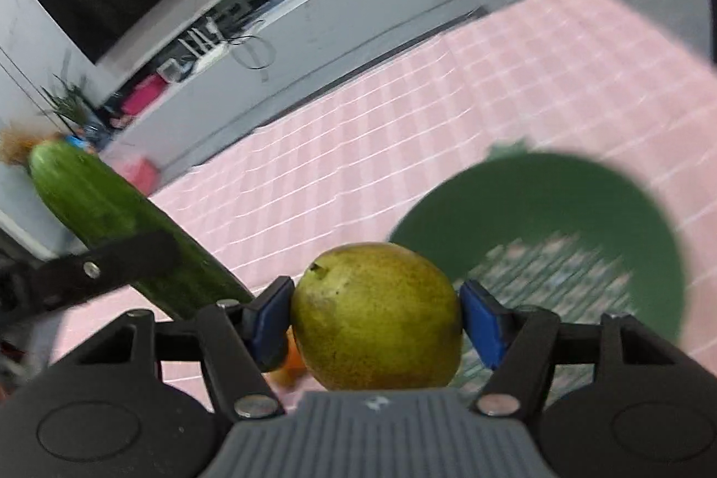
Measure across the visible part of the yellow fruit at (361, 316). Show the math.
Physical size ~ 5.2 cm
Opposite edges: (291, 319), (460, 313)
Size in the image = sqrt((460 - 291)**2 + (319 - 313)**2) = 169 px
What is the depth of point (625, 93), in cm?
36.3
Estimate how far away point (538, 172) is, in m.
0.282
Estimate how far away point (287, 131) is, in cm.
65.8
